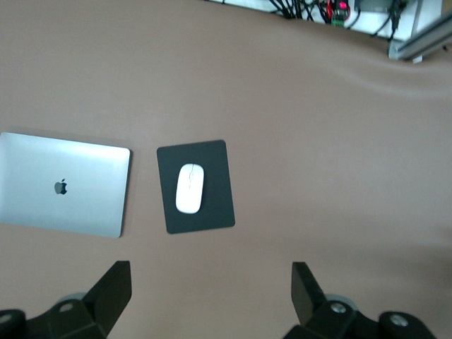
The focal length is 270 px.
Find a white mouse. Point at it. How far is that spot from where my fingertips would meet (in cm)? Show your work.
Where the fingertips would meet: pixel (211, 276), depth ≈ 16.4 cm
White mouse: pixel (191, 181), depth ≈ 62.6 cm
Ahead = object depth − fingertip depth = 62.6 − 16.4 = 46.2 cm
Right of the fingertips ≈ -7.5 cm
Down from the fingertips ≈ -4.1 cm
Distance = √(ahead² + right² + down²) = √(46.2² + (-7.5)² + (-4.1)²) = 47.0 cm
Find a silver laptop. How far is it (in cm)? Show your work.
Position in the image: (63, 185)
Edge pixels: (54, 229), (66, 140)
Apparent size = √((66 − 54)² + (229 − 140)²) = 90 px
Physical size ≈ 20.9 cm
Distance = focal length × physical size ÷ apparent size = 270 × 20.9 ÷ 90 = 62.7 cm
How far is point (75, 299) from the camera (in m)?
0.111
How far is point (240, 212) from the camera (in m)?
0.652
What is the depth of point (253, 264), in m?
0.656
